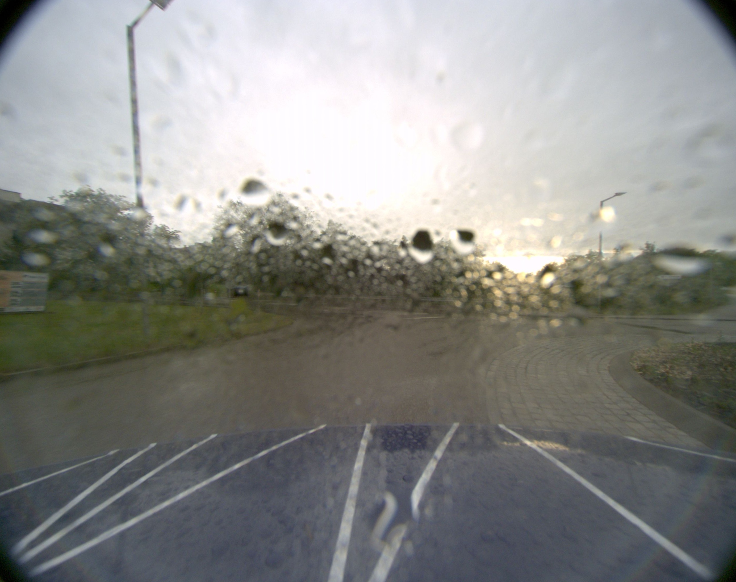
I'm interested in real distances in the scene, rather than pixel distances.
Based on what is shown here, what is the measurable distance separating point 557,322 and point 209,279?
149 feet

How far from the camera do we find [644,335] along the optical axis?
10.3 metres

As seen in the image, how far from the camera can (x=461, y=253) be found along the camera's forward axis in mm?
26643

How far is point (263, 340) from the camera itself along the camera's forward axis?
9.12 m

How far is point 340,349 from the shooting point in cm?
772

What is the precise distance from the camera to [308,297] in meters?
34.0

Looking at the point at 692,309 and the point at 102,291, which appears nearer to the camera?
the point at 692,309

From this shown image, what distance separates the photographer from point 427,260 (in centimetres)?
2629

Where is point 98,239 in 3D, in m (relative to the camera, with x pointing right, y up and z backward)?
(-41.78, 8.34, -39.84)

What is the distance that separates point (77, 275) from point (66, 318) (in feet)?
111

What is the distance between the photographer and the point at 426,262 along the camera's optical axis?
25.7m

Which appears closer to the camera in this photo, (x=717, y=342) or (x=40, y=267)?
(x=717, y=342)

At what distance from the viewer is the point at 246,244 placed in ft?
108

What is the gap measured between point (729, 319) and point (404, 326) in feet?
67.3

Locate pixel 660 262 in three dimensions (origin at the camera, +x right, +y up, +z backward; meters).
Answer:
(35.75, 3.85, -31.77)

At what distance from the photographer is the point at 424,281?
26.7 metres

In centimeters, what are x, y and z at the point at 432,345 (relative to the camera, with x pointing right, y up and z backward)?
(201, -164, -821)

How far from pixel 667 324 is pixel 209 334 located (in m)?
22.0

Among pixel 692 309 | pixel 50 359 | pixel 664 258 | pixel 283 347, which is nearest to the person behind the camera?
pixel 50 359

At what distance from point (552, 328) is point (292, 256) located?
32.4 meters

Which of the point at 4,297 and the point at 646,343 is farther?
the point at 4,297

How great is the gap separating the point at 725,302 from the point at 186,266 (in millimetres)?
65995

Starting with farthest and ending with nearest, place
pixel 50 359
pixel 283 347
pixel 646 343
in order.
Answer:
pixel 646 343 > pixel 283 347 > pixel 50 359
